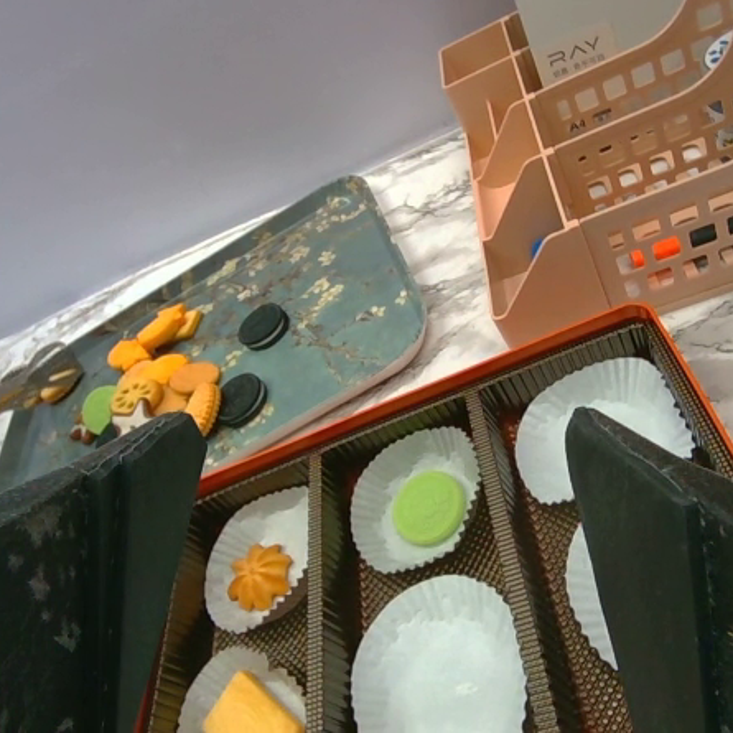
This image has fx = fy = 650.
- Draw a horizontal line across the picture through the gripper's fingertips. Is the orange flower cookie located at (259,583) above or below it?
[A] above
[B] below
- B
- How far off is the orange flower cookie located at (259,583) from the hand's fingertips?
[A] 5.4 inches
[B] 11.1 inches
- B
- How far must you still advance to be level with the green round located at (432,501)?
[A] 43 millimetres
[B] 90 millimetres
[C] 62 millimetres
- B
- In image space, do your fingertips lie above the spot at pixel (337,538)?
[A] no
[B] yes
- B
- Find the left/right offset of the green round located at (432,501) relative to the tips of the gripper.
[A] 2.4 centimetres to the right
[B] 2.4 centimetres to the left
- A
